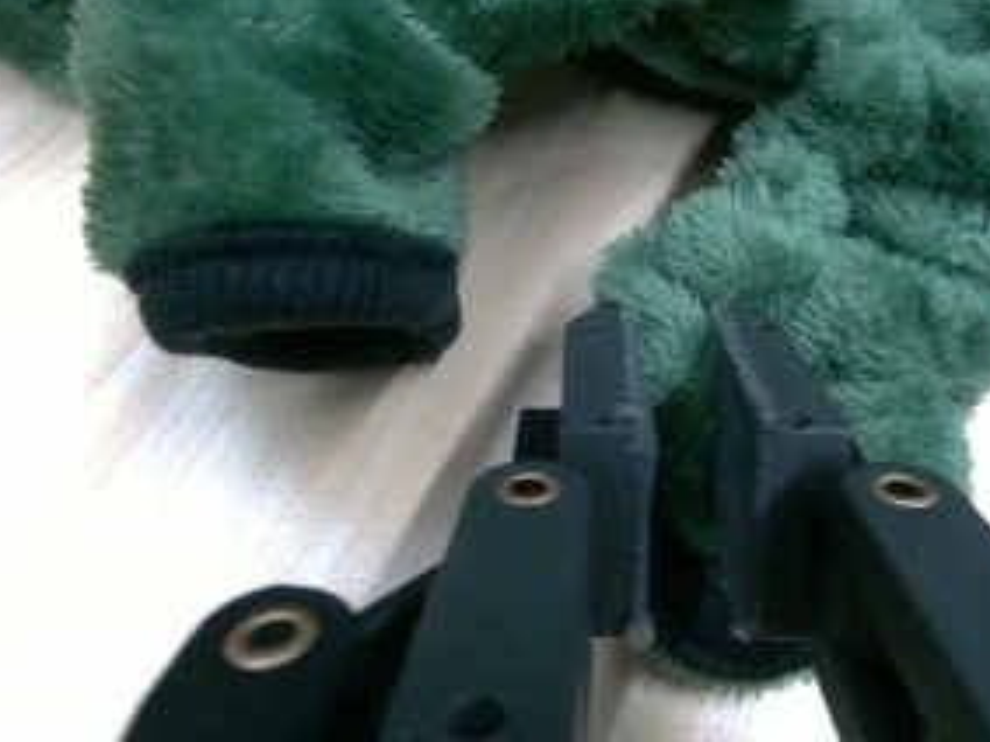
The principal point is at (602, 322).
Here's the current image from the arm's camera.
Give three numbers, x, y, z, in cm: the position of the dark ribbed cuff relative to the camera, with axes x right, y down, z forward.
(-3.8, -0.4, 9.1)
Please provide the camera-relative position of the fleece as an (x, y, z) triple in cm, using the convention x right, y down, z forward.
(4.5, -2.3, 11.0)
